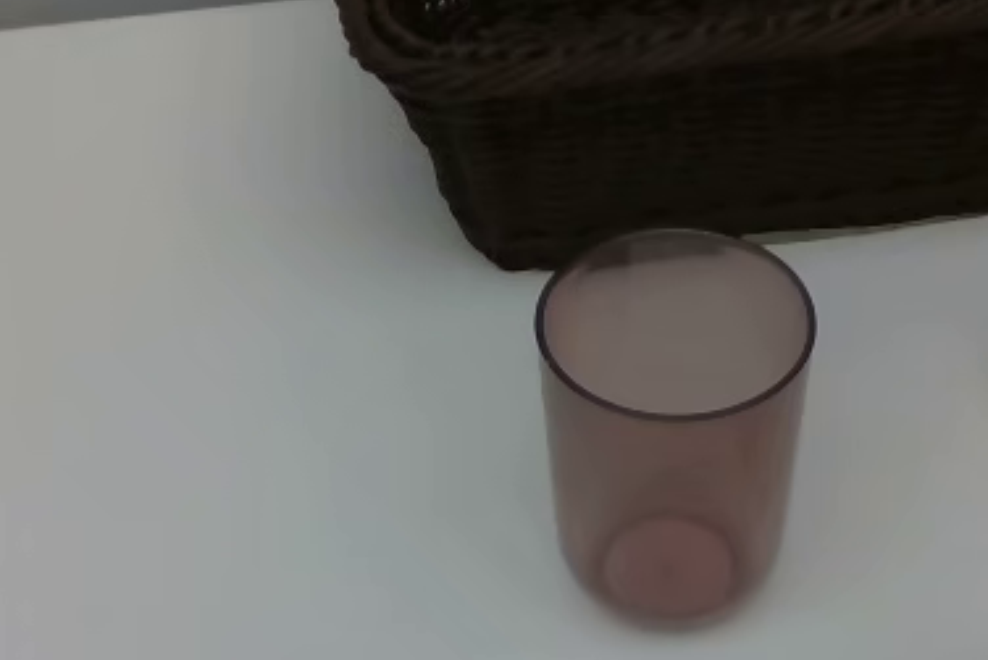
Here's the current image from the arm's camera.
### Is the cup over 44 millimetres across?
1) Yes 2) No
1)

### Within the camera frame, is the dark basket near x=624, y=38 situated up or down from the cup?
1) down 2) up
2)

